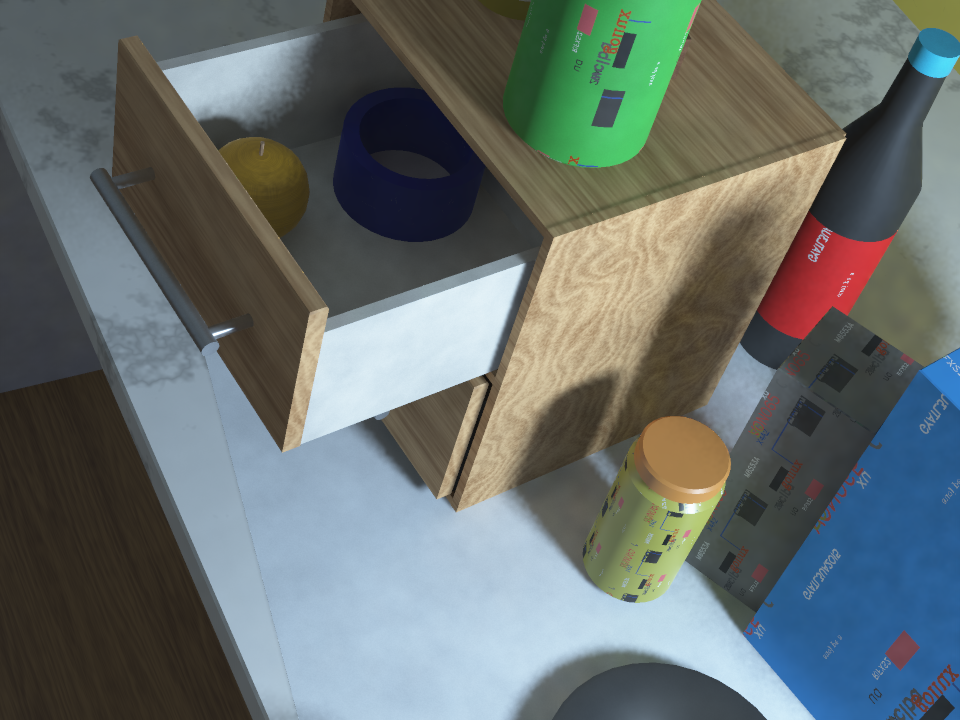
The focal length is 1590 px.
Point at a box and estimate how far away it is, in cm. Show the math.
Pixel: (799, 453)
Edge pixels: (746, 425), (838, 488)
Span in pixels = sqrt((838 - 746)**2 + (488 - 425)**2) = 112 px
True span ~ 6.8 cm
Distance = focal length * true span / span in pixels = 1590 * 6.8 / 112 = 96.5 cm
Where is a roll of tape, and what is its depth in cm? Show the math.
Pixel: (396, 194)
Edge pixels: (338, 150), (481, 179)
Span in pixels = sqrt((481 - 338)**2 + (179 - 150)**2) = 146 px
True span ~ 9.5 cm
Distance = focal length * true span / span in pixels = 1590 * 9.5 / 146 = 103.5 cm
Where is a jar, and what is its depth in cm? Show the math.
Pixel: (656, 508)
Edge pixels: (611, 487), (700, 531)
Span in pixels = sqrt((700 - 611)**2 + (531 - 487)**2) = 99 px
True span ~ 6.3 cm
Distance = focal length * true span / span in pixels = 1590 * 6.3 / 99 = 101.2 cm
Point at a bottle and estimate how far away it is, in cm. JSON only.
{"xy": [854, 207], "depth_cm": 111.0}
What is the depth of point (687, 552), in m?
1.041
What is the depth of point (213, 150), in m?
0.886
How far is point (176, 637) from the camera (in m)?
1.757
